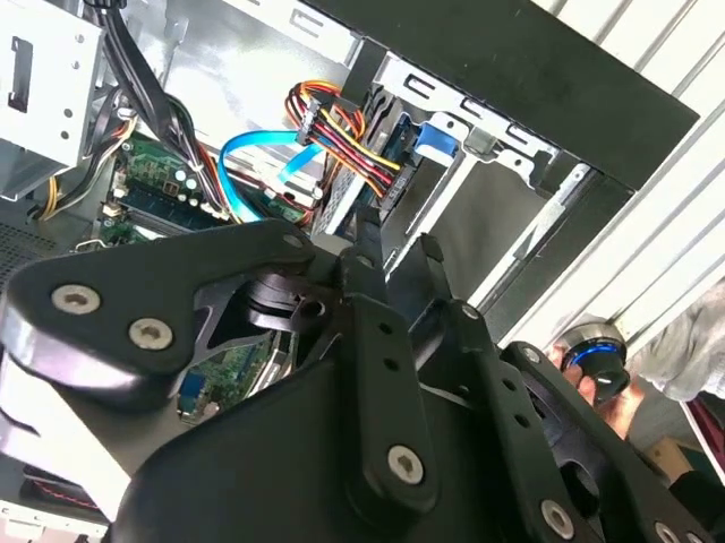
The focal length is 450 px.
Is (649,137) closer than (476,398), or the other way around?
(476,398)

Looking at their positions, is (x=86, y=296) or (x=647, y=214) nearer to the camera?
(x=86, y=296)

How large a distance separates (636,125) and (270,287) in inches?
6.22

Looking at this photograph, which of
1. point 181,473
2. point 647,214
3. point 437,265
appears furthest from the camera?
point 647,214

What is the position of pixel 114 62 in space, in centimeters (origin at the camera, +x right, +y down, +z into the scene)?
(-11.4, -9.7, 20.7)

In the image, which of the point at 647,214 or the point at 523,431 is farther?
the point at 647,214

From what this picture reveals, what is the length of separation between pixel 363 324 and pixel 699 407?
106.3 centimetres

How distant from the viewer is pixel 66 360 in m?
0.06

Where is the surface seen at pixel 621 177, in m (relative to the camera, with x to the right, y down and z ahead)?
(0.109, -0.039, 0.185)

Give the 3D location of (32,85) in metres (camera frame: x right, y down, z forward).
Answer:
(-0.128, -0.072, 0.174)

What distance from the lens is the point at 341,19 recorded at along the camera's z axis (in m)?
0.15

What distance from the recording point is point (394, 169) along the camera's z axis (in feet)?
0.65

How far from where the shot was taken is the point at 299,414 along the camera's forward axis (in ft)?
0.23

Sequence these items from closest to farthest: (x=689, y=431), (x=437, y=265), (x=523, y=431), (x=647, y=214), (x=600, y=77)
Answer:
(x=523, y=431) < (x=437, y=265) < (x=600, y=77) < (x=647, y=214) < (x=689, y=431)

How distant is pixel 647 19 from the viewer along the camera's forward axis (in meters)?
0.31

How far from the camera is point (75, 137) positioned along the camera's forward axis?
0.18 meters

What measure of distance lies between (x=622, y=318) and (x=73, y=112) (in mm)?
487

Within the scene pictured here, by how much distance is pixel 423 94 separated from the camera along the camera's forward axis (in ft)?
0.56

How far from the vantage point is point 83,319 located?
64 mm

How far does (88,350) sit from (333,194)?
8.59 inches

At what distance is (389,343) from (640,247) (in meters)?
0.41

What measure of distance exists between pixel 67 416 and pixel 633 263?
468 millimetres

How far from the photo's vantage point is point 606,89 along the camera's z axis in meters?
0.17
